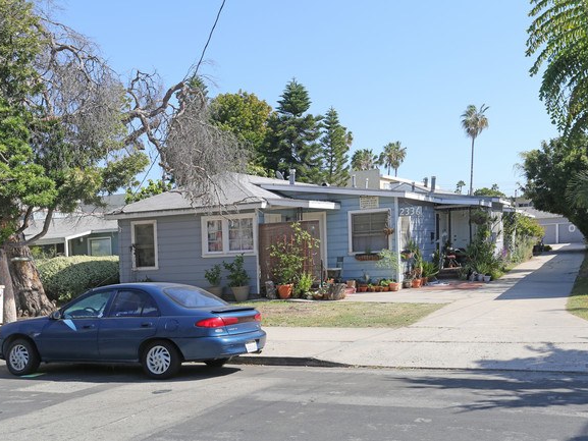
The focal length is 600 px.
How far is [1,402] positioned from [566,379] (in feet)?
23.4

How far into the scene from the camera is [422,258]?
20.6 meters

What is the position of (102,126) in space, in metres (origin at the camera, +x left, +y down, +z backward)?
(4.42, -2.16, -13.99)

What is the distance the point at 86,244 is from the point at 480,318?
22681mm

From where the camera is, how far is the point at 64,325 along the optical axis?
30.6 feet

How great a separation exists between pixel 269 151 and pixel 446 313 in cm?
3190

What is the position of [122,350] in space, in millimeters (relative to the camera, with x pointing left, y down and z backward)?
(2486, 1894, -8794)

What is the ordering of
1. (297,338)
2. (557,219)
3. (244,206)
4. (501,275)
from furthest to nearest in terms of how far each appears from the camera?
(557,219) > (501,275) > (244,206) > (297,338)

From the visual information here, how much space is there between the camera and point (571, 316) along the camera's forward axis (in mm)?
11668

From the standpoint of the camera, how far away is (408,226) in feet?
63.4

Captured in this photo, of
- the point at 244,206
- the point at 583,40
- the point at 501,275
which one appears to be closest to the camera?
the point at 583,40

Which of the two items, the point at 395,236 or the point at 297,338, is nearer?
the point at 297,338

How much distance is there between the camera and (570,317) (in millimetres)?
11560

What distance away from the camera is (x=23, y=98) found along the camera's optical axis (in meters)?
13.3

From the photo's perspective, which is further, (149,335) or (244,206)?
(244,206)

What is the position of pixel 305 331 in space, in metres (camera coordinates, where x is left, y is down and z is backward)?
(-0.23, 2.25, -12.19)

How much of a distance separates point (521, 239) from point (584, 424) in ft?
85.1

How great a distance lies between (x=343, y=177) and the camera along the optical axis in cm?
4645

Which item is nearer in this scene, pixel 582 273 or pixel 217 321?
pixel 217 321

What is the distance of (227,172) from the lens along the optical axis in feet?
55.0

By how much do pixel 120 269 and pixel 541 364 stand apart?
50.9 feet

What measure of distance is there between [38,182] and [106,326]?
465 cm

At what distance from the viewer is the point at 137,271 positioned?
20.3m
